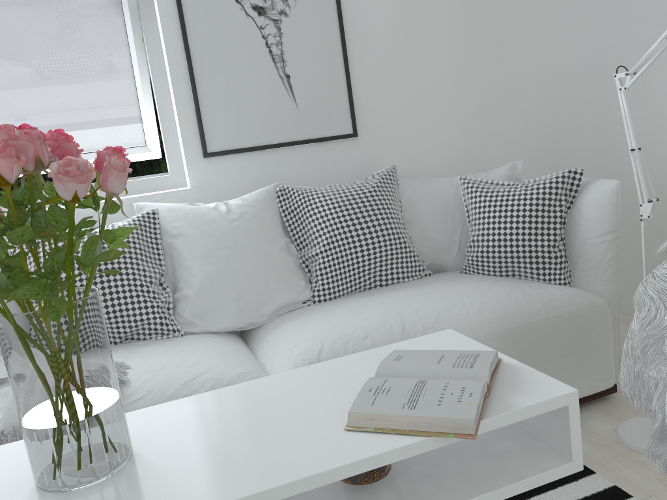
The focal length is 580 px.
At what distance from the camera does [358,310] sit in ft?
6.33

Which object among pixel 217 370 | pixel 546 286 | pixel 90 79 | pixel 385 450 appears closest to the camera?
pixel 385 450

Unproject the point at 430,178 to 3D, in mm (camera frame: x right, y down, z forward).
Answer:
(410, -300, 2431)

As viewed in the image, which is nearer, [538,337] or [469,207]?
[538,337]

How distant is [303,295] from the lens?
209cm

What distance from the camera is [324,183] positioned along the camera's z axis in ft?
8.85

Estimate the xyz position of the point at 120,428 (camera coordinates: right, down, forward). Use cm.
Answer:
(-37, 31, 99)

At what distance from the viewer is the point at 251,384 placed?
1292mm

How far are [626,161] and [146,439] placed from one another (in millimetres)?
2478

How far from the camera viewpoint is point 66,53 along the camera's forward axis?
8.30 feet

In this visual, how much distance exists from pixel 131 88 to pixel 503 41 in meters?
1.84

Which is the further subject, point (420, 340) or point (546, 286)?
point (546, 286)

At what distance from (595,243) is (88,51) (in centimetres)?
224

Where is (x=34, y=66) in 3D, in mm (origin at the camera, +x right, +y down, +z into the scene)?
(-1302, -800, 2513)

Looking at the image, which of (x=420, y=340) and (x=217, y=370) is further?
(x=217, y=370)

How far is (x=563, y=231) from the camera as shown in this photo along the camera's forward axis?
81.4 inches

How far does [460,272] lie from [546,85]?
1.37 m

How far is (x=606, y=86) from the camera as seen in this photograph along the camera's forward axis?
273cm

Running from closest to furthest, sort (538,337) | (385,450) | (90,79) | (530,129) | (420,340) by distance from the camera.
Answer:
(385,450) < (420,340) < (538,337) < (90,79) < (530,129)

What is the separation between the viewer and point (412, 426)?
983 mm

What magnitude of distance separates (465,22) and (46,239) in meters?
2.52

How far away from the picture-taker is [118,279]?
1936 millimetres

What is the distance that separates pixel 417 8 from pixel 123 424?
2.39 meters
